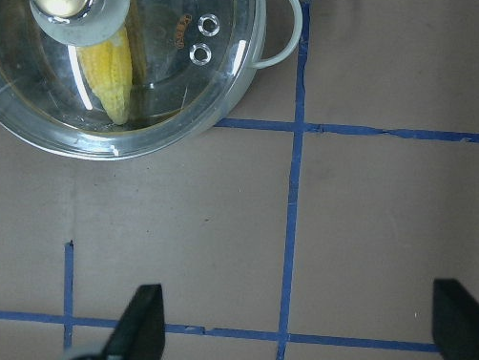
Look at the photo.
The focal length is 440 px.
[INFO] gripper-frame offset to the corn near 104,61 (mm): left: 149, up: 97 and forward: 230
